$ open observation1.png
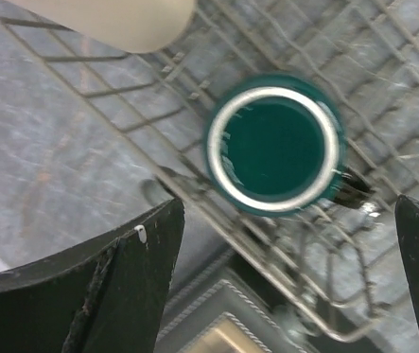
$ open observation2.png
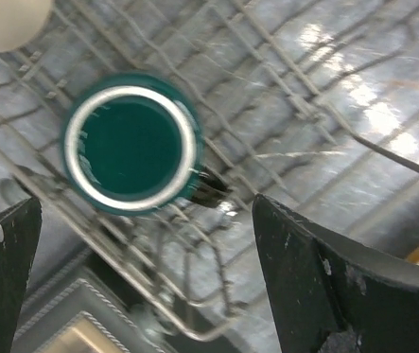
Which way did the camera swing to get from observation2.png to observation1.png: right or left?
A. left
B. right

A

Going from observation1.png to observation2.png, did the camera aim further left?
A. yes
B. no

B

